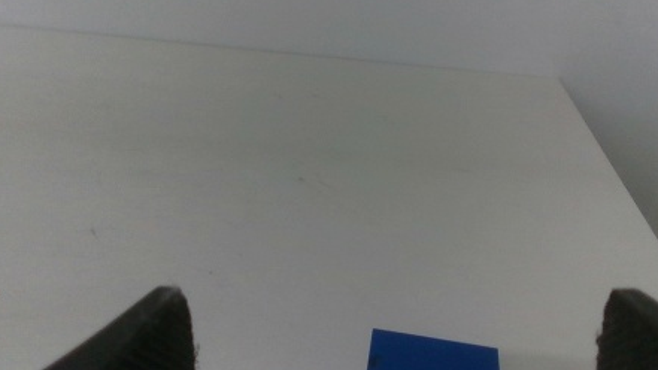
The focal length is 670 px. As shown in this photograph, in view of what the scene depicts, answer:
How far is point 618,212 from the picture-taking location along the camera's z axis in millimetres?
449

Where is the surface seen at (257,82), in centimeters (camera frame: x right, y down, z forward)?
(-6.1, -8.7, 57.4)

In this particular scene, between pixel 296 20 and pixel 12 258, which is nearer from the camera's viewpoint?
pixel 12 258

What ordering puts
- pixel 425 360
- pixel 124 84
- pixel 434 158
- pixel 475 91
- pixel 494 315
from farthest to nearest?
pixel 475 91 → pixel 124 84 → pixel 434 158 → pixel 494 315 → pixel 425 360

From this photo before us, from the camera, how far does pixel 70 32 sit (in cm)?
62.8

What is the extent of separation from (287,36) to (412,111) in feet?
0.52

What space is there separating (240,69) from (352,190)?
0.673ft

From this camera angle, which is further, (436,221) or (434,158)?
(434,158)

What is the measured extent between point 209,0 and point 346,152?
23.7cm

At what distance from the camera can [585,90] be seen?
0.66 m

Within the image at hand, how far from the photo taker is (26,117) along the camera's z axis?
0.49 meters

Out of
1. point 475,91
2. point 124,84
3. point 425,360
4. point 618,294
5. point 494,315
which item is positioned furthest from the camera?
point 475,91

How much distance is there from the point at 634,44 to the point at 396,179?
32.6 cm

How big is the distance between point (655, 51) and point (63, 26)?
56.5 centimetres

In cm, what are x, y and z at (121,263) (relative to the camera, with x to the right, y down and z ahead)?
(-10.9, 4.1, 36.5)

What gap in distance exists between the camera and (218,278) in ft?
1.19

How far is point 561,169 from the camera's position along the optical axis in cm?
49.6

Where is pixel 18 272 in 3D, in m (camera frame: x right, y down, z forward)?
(-0.155, 0.043, 0.351)

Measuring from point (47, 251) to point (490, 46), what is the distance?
43.9 centimetres

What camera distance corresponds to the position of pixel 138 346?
9.5cm

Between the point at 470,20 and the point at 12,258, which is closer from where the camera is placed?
the point at 12,258

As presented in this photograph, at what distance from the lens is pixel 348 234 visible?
404 mm

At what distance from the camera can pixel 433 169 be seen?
0.48m
